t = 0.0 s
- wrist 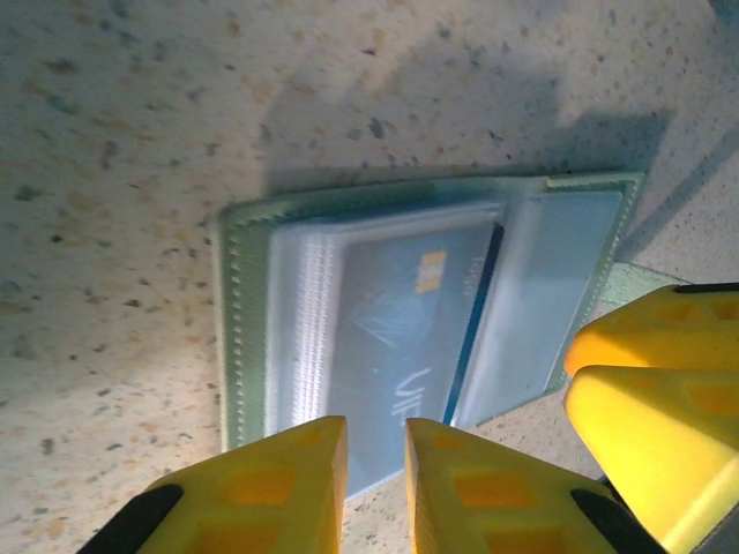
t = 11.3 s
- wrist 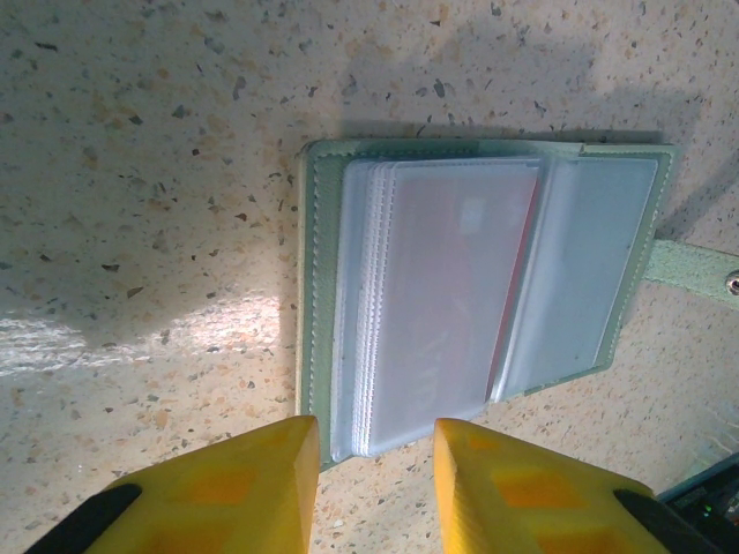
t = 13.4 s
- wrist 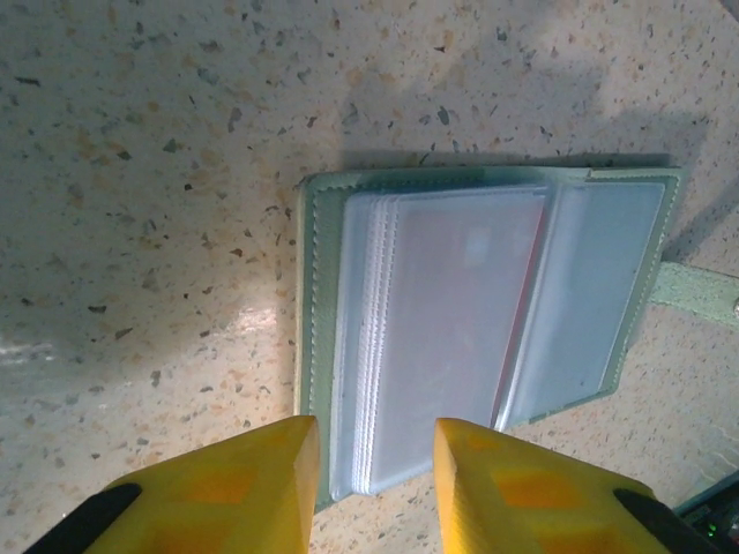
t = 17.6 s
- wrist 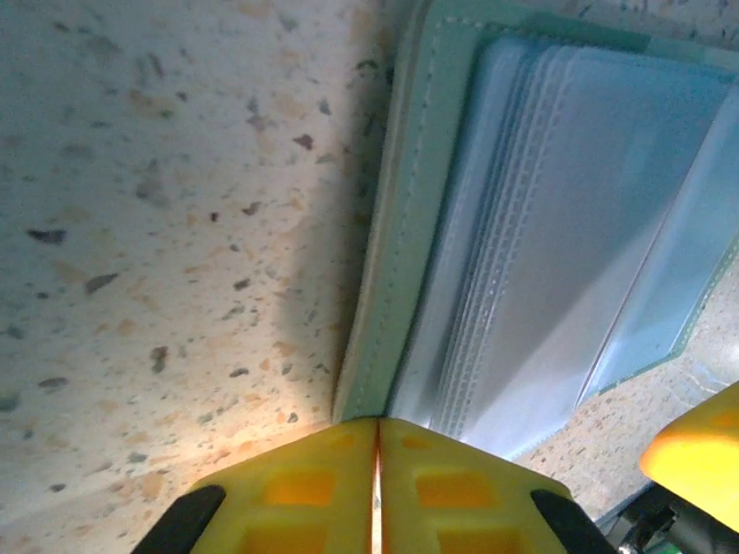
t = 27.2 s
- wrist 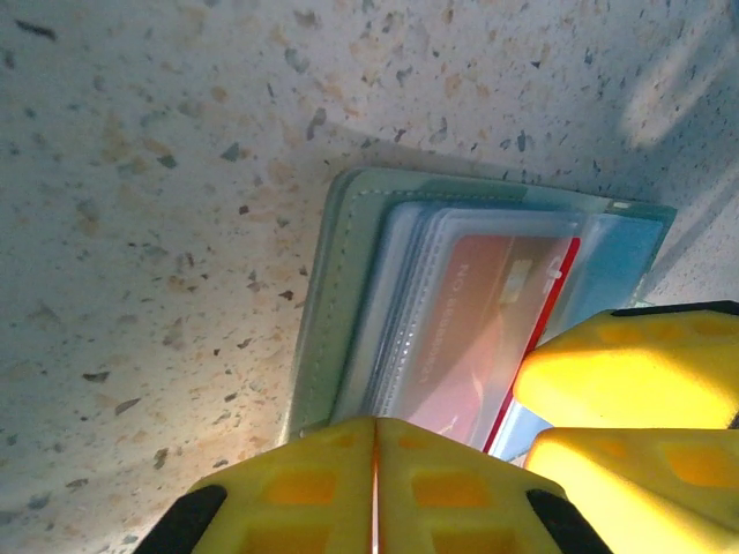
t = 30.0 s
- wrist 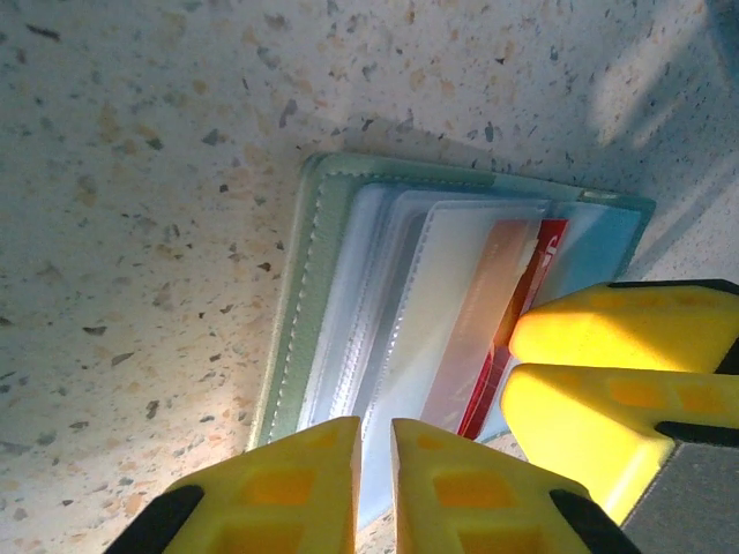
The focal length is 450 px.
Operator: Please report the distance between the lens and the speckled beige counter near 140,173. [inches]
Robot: I'd say 2.7 inches.
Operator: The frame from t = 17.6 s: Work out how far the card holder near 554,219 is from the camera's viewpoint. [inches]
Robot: The depth is 3.0 inches.
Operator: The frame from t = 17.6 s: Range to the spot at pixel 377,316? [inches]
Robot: Its depth is about 2.9 inches.
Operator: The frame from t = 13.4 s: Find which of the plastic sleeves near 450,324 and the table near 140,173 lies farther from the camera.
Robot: The plastic sleeves is farther.
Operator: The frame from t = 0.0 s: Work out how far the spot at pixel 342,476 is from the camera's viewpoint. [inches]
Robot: The camera is 3.4 inches from the spot at pixel 342,476.
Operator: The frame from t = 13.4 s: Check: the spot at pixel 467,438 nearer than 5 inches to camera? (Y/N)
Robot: Y
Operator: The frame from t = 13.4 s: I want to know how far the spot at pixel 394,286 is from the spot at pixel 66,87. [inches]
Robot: Close to 3.1 inches.
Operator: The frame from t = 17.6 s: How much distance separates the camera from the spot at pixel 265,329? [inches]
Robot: The spot at pixel 265,329 sits about 2.7 inches away.
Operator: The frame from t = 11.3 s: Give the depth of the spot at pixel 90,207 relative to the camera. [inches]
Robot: Looks like 3.7 inches.
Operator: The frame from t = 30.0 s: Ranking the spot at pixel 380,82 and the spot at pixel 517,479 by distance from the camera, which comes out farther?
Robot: The more distant is the spot at pixel 380,82.
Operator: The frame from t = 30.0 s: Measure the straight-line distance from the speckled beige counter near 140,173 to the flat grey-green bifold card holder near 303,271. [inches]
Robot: My estimate is 1.3 inches.
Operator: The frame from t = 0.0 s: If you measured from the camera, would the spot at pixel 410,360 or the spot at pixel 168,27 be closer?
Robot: That's the spot at pixel 168,27.
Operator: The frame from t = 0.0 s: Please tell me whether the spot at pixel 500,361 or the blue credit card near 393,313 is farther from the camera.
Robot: The spot at pixel 500,361.
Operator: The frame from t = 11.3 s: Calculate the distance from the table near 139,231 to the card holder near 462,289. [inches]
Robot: It's about 3.5 inches.
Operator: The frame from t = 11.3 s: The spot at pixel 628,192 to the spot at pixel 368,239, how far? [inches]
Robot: Approximately 4.5 inches.
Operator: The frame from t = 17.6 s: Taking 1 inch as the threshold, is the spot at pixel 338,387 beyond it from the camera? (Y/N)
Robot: Y
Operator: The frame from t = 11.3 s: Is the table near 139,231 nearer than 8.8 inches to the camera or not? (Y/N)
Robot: Y
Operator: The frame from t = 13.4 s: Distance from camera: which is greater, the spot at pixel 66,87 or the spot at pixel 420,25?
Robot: The spot at pixel 420,25 lies farther out.
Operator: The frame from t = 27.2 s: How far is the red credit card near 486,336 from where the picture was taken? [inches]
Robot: The camera is 4.3 inches from the red credit card near 486,336.
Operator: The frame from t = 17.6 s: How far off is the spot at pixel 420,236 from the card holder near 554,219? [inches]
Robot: About 1.0 inches, straight-line.
